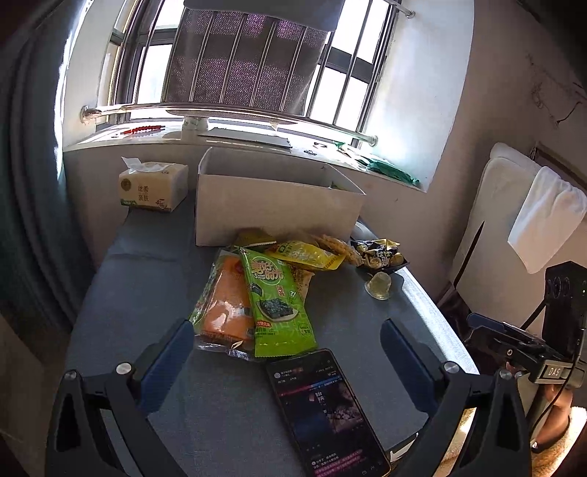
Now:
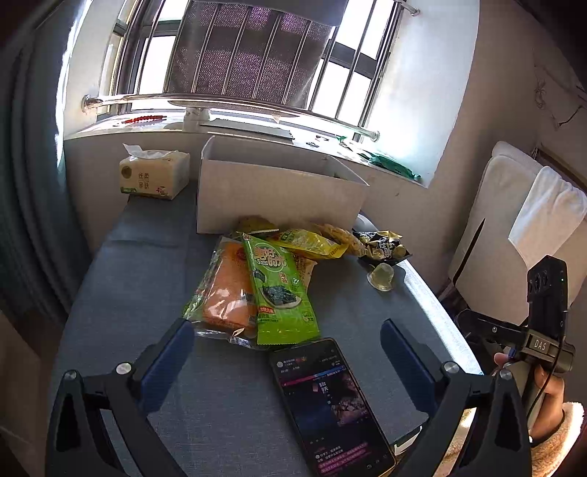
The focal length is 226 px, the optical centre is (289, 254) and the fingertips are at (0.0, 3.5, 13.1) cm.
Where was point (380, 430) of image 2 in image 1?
[376, 438]
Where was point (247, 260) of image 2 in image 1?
[244, 274]
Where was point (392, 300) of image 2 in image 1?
[389, 308]
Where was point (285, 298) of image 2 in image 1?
[282, 311]
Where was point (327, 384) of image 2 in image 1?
[323, 394]
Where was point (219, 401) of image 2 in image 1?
[219, 411]
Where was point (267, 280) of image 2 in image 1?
[264, 294]
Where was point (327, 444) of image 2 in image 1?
[323, 451]
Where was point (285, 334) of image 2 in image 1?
[282, 347]
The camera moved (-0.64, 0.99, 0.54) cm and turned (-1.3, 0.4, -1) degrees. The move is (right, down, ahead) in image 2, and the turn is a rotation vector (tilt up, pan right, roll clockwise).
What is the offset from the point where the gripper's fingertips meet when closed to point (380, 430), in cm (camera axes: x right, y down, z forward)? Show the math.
Match in image 1: (376, 438)
Lens distortion: too large to triangulate
Depth by eye ~ 15.3 cm
Right of the camera ~ 8.7 cm
Down from the camera ~ 16.9 cm
Offset = (right, down, depth) - fingertips = (8.7, 16.9, 15.3) - (0.0, 3.5, 13.1) = (8.7, 13.4, 2.2) cm
Between the fingers? no
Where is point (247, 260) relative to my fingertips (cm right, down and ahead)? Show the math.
Match in image 1: (244, 274)
Lens distortion: small
Without the rotation = (244, 274) rotated by (1.3, -0.4, 1) degrees = (242, 268)
Parallax in y = 268 - 260 = 8 px, too small to triangulate
Depth by eye ~ 27.1 cm
Right of the camera = (x - centre x) * depth / focal length = (247 - 289) * 27.1 / 226 = -5.0 cm
Down from the camera = (y - centre y) * depth / focal length = (260 - 254) * 27.1 / 226 = 0.7 cm
Offset = (right, down, depth) - fingertips = (-5.0, 0.7, 27.1) - (0.0, 3.5, 13.1) = (-5.0, -2.8, 14.0) cm
Between the fingers? no
